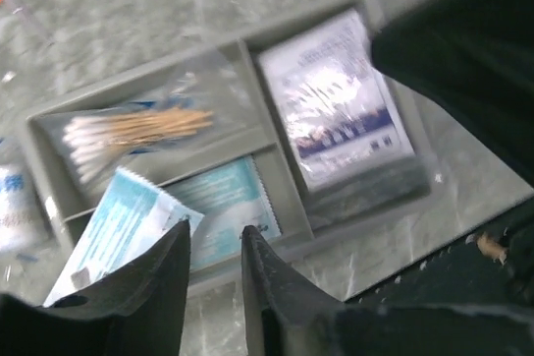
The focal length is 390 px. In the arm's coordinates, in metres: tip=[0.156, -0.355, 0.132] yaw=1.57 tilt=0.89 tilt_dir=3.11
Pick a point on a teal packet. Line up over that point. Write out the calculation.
Teal packet: at (223, 200)
Going straight down, the gripper lands at: (216, 213)
Error right in the picture ≈ 0.005 m
Error up in the picture ≈ 0.009 m
Picture right, in the arm's axes = (cos(yaw), sin(yaw)) = (cos(1.57), sin(1.57)) = (0.001, 1.000)
Picture up, in the arm's axes = (-sin(yaw), cos(yaw)) = (-1.000, 0.001)
Move = error right × picture right + error up × picture up = 0.005 × (0.001, 1.000) + 0.009 × (-1.000, 0.001) = (-0.009, 0.005) m
Target = tip + move = (0.156, -0.355) + (-0.009, 0.005) = (0.147, -0.350) m
Distance to move = √((-0.009)² + 0.005²) = 0.010 m
Lined up to begin with (within 0.02 m)? 0.010 < 0.02, so yes
